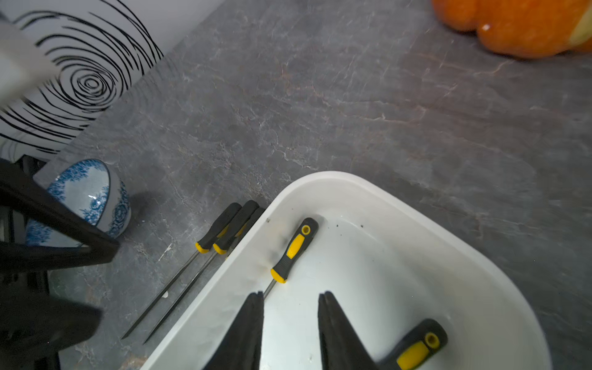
What's the depth to the surface at (323, 125), in meters? No need to be exact. Answer in JSON.
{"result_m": 0.25}
By how much does the camera's distance to the surface at (199, 182) exceed its distance to the surface at (288, 290), in meters? No need to be exact. Answer in JSON.
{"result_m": 0.08}
Which is at less depth: the surface at (284, 123) or the surface at (195, 32)? Answer in JSON.
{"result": "surface at (284, 123)"}
Checking: how far is the surface at (455, 124) from my camera right now, in meters? No need to be exact. Answer in JSON.
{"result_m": 0.21}
From the camera, how far is the surface at (249, 125), in meters? No need to be exact. Answer in JSON.
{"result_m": 0.28}
